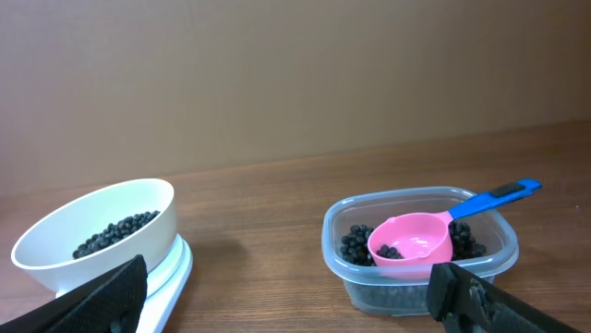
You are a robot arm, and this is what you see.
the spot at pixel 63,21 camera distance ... 22 in
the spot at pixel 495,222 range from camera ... 11 in
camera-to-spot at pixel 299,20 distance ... 21 in
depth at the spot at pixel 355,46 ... 21 in
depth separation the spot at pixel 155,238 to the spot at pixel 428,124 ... 11 in
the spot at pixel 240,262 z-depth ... 15 in
